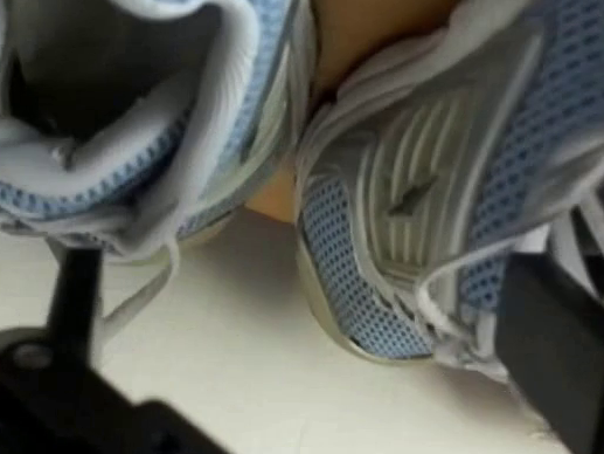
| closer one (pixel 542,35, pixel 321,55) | pixel 542,35 |
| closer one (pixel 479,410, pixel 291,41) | pixel 291,41 |
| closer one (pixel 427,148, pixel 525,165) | pixel 525,165 |
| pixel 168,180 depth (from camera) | 19.2 centimeters |
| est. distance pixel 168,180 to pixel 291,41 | 5.2 centimeters |
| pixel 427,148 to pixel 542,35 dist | 5.1 centimeters |
